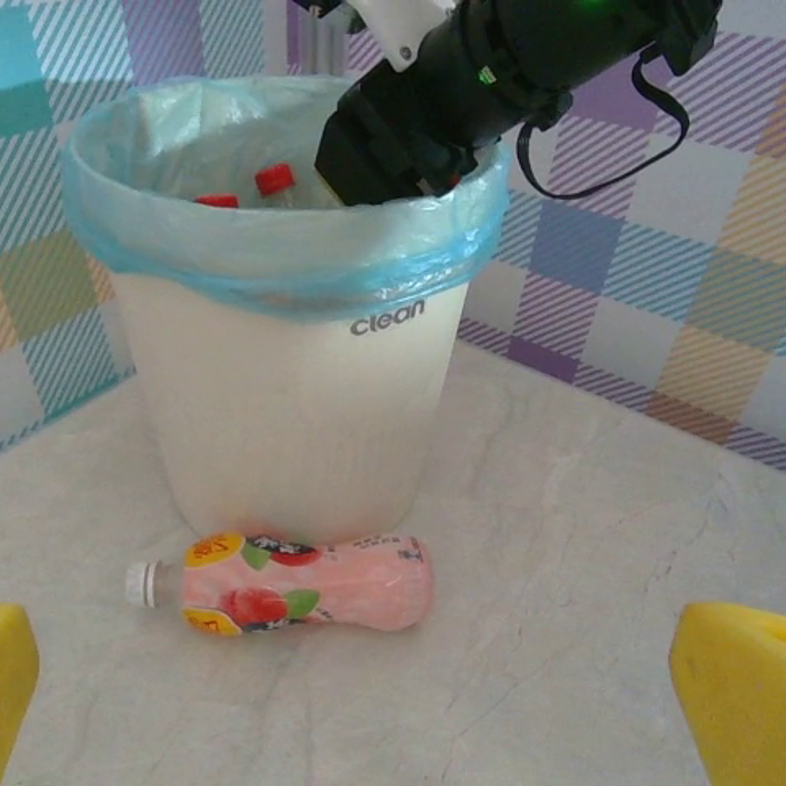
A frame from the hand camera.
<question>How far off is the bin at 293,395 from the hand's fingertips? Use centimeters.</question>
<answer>Distance is 30.5 centimeters.</answer>
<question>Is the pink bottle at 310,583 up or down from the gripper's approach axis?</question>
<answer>Move the gripper down.</answer>
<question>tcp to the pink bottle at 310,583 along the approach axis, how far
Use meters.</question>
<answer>0.262 meters forward.</answer>
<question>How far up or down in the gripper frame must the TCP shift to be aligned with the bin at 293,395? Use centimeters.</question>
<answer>It's 10.1 centimeters down.</answer>
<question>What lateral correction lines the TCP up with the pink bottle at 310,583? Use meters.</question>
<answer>Best guess: 0.025 meters left.</answer>
